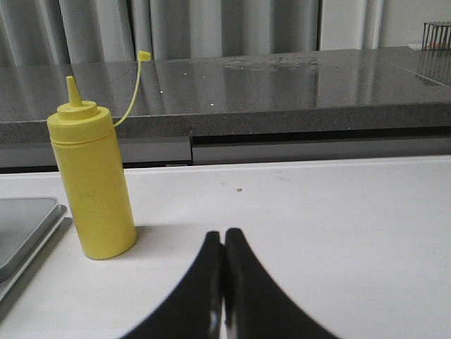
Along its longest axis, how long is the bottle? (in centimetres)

20 centimeters

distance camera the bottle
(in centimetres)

33 centimeters

